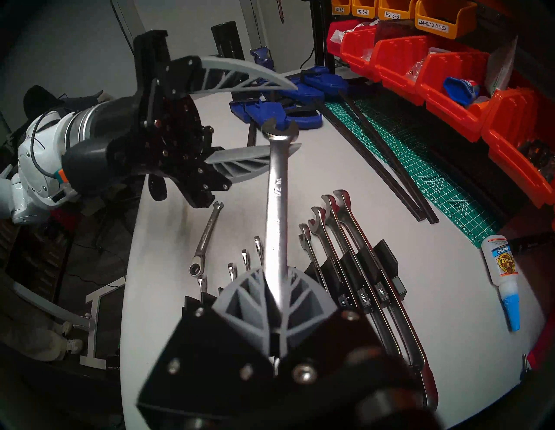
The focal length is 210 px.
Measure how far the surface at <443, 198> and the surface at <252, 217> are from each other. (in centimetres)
26.5 cm.
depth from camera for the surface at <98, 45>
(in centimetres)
138.0 cm.
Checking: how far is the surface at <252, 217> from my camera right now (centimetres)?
30.0 cm.
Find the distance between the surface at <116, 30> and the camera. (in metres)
1.342 m.
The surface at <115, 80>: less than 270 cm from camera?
Yes.
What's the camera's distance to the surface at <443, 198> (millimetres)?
258 mm.
